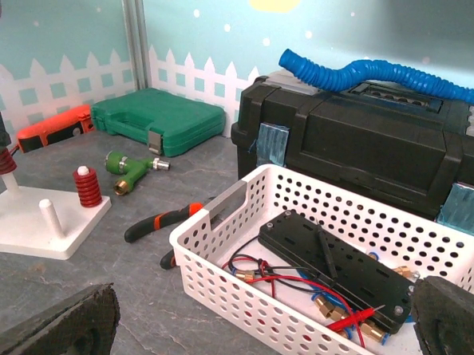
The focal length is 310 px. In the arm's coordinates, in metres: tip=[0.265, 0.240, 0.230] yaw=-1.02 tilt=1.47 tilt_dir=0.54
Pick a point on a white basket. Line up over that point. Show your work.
White basket: pixel (239, 263)
Spot straight below the gripper: below the image
Offset right in the image ≈ -0.004 m
Offset up in the image ≈ 0.217 m
Image right, in the arm's axes = (cos(yaw), sin(yaw)) = (cos(-1.02), sin(-1.02)) = (0.523, -0.852)
Image up, in the arm's axes = (-sin(yaw), cos(yaw)) = (0.852, 0.523)
Move = offset right × image right + offset up × image up = -0.004 × (0.523, -0.852) + 0.217 × (0.852, 0.523) = (0.183, 0.117) m
Goal = tip + move = (0.265, 0.240) + (0.183, 0.117) = (0.448, 0.357) m
Distance to move = √(0.183² + 0.117²) = 0.217 m
Lined up before the move (within 0.02 m)? 0.217 ≥ 0.02, so no
